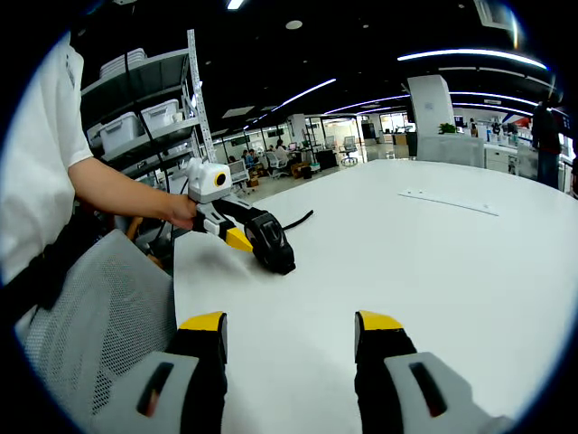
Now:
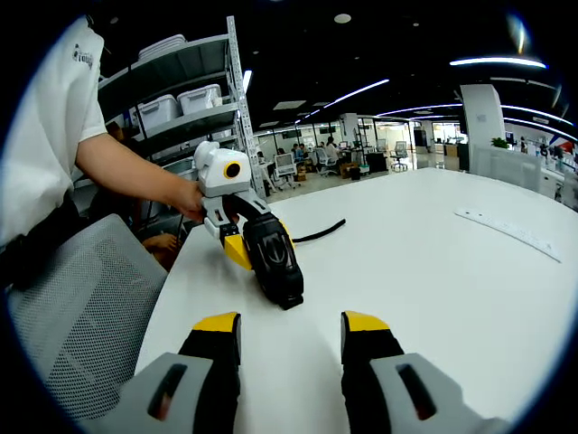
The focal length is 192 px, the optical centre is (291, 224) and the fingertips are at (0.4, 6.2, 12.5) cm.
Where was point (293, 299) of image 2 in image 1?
[289, 266]
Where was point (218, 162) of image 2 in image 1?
[209, 174]
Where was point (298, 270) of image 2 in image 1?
[289, 246]
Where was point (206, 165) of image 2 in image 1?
[197, 178]
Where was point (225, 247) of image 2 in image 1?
[227, 239]
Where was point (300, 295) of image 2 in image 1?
[292, 263]
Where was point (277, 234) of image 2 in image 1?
[272, 221]
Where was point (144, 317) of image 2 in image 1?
[163, 320]
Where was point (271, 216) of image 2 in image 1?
[258, 210]
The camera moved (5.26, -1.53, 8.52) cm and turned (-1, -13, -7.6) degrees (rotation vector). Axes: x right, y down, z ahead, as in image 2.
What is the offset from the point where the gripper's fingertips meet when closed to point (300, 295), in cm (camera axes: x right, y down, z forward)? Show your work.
Same point in image 1: (292, 263)
Lens distortion: small
With the camera's turn undone = (292, 263) rotated by (1, 13, 7.6) degrees = (331, 263)
Shift in y = 263 - 295 = -32 px
Pixels from centre = 263 - 224 = 39 px
Depth = (focal length * move down - pixels from centre * move ahead) / shift = (192 * (-1.53) - 39 * 8.52) / (-32) = (-293.76 - 332.28) / (-32) = -626.04 / (-32) = 19.6 cm
Right of the camera: about 0.9 cm
Down from the camera: about 7.6 cm
Offset = (right, down, depth) - fingertips = (0.9, 7.6, 19.6) - (0.4, 6.2, 12.5) = (0.5, 1.4, 7.1) cm
Would the fingertips close on that exact spot? no
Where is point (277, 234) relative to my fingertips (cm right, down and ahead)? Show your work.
Same point in image 1: (272, 221)
Lens distortion: small
With the camera's turn undone = (272, 221) rotated by (1, 13, 7.6) degrees = (316, 218)
Shift in x = 316 - 277 = 39 px
Pixels from centre = 316 - 291 = 25 px
Depth = (focal length * move right - pixels from centre * move ahead) / shift = (192 * 5.26 - 25 * 8.52) / 39 = (1009.92 - 213) / 39 = 796.92 / 39 = 20.4 cm
Right of the camera = (x - centre x) * depth / focal length = (277 - 291) * 20.4 / 192 = -1.5 cm
Down from the camera = (y - centre y) * depth / focal length = (234 - 224) * 20.4 / 192 = 1.1 cm
Offset = (right, down, depth) - fingertips = (-1.5, 1.1, 20.4) - (0.4, 6.2, 12.5) = (-1.9, -5.1, 7.9) cm
Would the fingertips close on that exact spot? no
